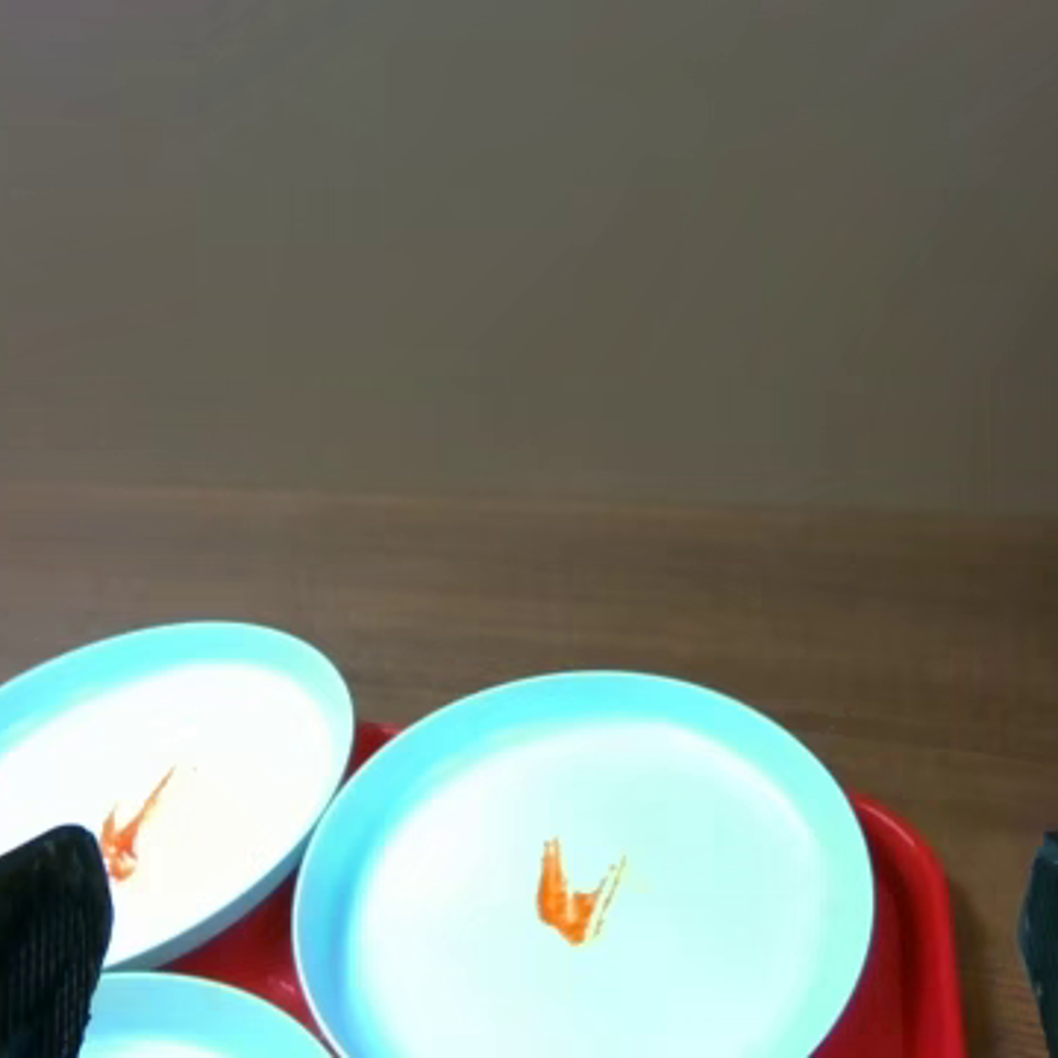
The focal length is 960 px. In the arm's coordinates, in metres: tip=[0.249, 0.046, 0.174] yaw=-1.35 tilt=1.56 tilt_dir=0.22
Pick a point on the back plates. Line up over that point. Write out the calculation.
Back plates: at (119, 771)
Spot straight below the gripper: below the image
Error right in the image ≈ -0.195 m
Error up in the image ≈ 0.237 m
Image right, in the arm's axes = (cos(yaw), sin(yaw)) = (cos(-1.35), sin(-1.35)) = (0.219, -0.976)
Image up, in the arm's axes = (-sin(yaw), cos(yaw)) = (0.976, 0.219)
Move = error right × image right + error up × image up = -0.195 × (0.219, -0.976) + 0.237 × (0.976, 0.219) = (0.189, 0.242) m
Target = tip + move = (0.249, 0.046) + (0.189, 0.242) = (0.438, 0.288) m
Distance to move = √(0.189² + 0.242²) = 0.307 m
Lined up before moving (within 0.02 m)? 0.307 ≥ 0.02, so no
